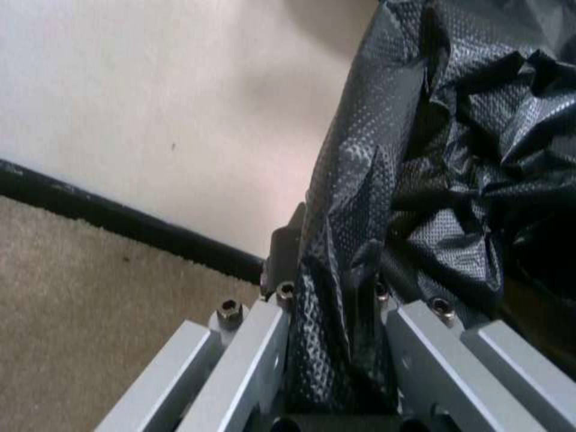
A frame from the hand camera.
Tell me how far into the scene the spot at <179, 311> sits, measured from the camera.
About 0.448 m.
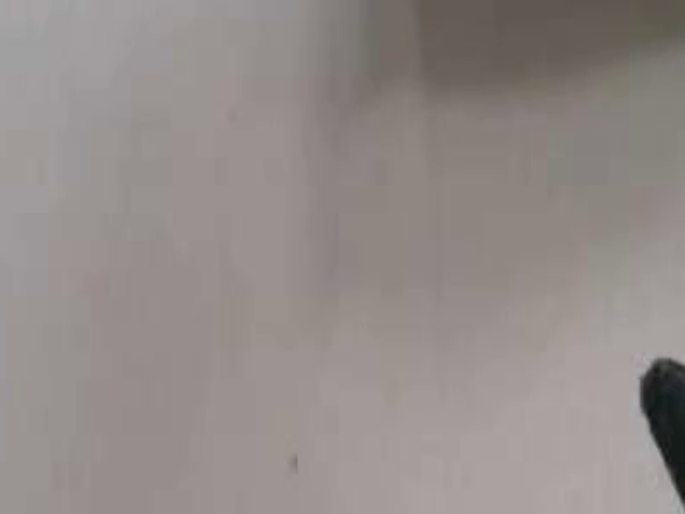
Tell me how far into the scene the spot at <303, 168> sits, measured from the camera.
About 0.432 m.
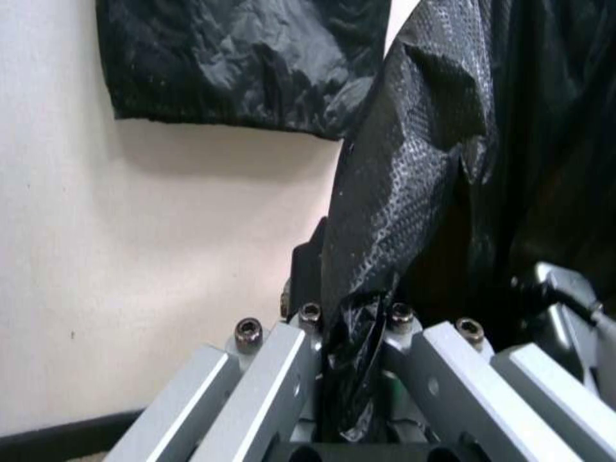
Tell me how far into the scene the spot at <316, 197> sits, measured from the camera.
About 0.482 m.
